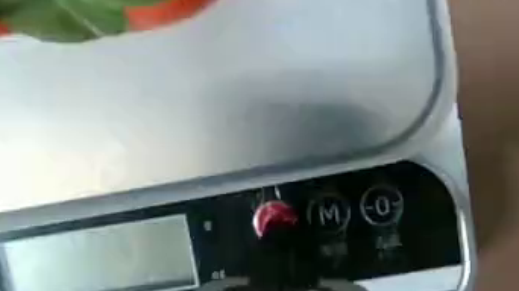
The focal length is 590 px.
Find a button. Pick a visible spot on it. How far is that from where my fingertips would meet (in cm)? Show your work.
Where the fingertips would meet: at (294, 253), depth ≈ 15.6 cm
Button: at (381, 202), depth ≈ 16.2 cm
Forward = object depth - fingertip depth = 16.2 - 15.6 = 0.6 cm
Right of the fingertips ≈ 2.4 cm
Down from the fingertips ≈ -1.2 cm
Straight-line distance = √(forward² + right² + down²) = √(0.6² + 2.4² + (-1.2)²) = 2.7 cm
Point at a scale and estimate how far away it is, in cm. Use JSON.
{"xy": [66, 182], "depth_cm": 14.3}
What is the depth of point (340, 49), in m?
0.143
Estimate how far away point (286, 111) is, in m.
0.145
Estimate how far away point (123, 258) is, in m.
0.161
